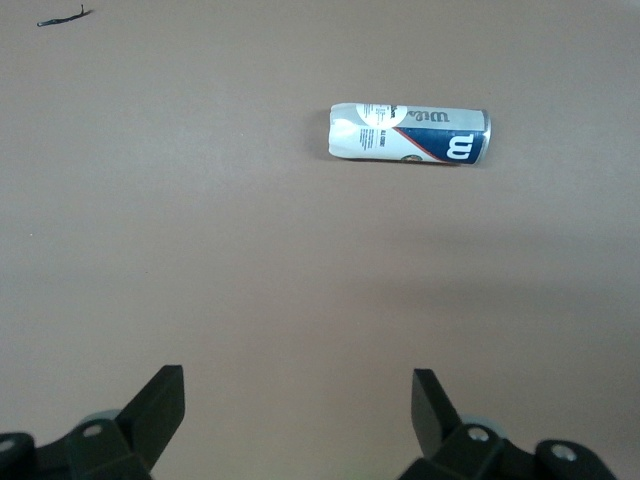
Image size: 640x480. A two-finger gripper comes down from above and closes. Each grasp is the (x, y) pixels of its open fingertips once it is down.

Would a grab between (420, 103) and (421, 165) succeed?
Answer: Yes

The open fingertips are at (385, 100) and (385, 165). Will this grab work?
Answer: Yes

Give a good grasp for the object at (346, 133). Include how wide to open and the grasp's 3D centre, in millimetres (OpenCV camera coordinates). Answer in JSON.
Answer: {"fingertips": [[403, 166], [408, 101]], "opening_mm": 90, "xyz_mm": [116, -154, 543]}

